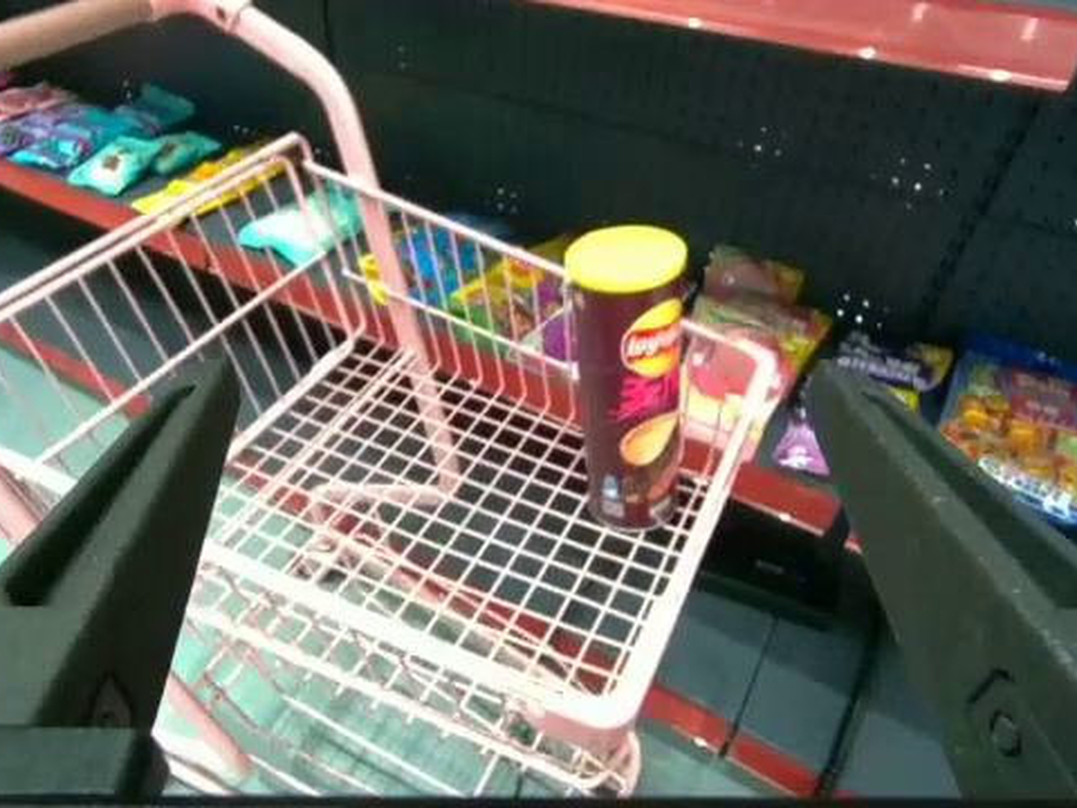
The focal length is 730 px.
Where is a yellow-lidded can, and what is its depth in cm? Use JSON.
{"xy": [624, 261], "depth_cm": 42.0}
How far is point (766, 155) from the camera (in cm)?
81.3
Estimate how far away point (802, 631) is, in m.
1.002
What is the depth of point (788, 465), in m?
0.699
